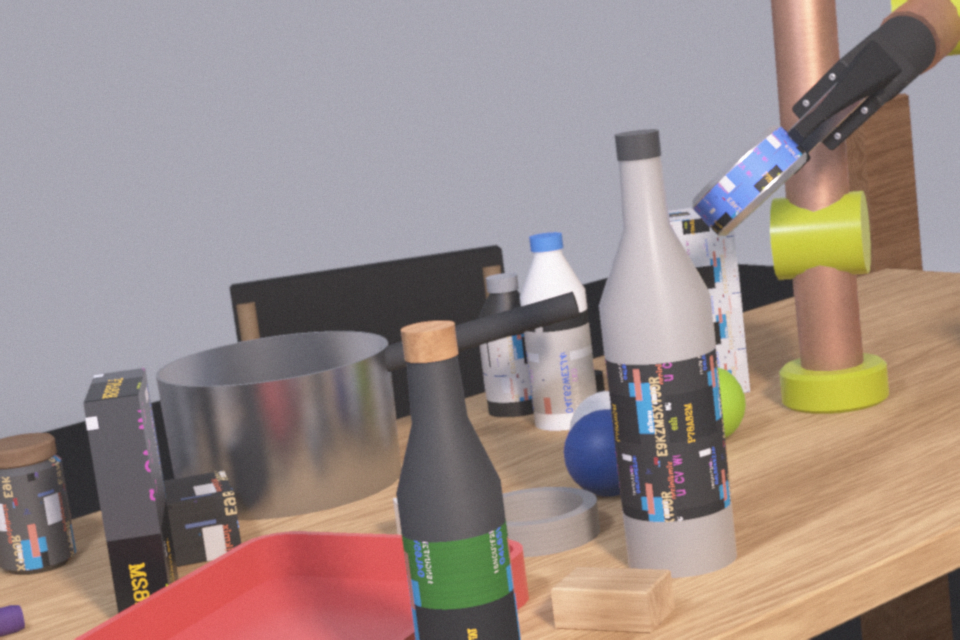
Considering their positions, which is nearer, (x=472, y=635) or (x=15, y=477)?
(x=472, y=635)

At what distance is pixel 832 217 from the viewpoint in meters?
1.657

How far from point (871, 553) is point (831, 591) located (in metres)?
0.066

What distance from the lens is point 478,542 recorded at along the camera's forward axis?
1063 mm

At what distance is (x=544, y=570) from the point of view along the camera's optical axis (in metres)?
1.353

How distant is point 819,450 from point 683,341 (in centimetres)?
34.1

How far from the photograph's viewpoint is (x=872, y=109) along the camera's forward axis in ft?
4.721

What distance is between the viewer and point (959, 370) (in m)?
1.777

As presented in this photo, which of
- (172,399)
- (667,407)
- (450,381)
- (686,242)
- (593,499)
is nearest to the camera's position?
(450,381)

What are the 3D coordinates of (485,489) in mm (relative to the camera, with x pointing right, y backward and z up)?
(3, -1064, -94)

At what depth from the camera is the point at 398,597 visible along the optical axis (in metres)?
1.325

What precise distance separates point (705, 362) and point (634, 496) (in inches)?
4.12

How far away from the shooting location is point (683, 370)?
1.277 meters

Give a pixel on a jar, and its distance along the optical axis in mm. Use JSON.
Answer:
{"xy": [33, 506], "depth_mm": 1484}

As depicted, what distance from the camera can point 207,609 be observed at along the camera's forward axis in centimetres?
133.7

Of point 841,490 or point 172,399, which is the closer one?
point 841,490

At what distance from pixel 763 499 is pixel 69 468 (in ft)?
14.035

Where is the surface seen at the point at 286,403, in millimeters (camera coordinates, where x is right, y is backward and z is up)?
(-157, -1551, -68)
